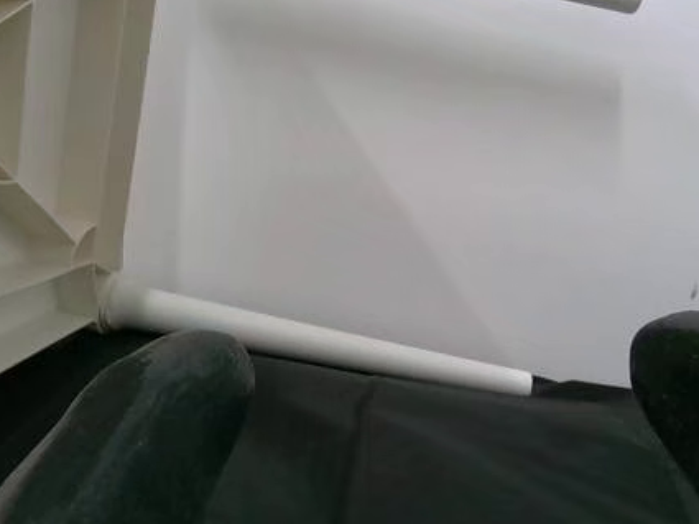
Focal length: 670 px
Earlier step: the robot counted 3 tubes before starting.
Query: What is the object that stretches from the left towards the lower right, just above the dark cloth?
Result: A white tube or rod
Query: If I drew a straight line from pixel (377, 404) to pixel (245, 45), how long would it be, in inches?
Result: 12.9in
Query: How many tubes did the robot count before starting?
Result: 3 tubes
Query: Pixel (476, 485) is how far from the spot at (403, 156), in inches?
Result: 12.4in
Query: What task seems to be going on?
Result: Handling or assembling plastic parts
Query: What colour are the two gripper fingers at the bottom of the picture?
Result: The gripper fingers are black or very dark grey.
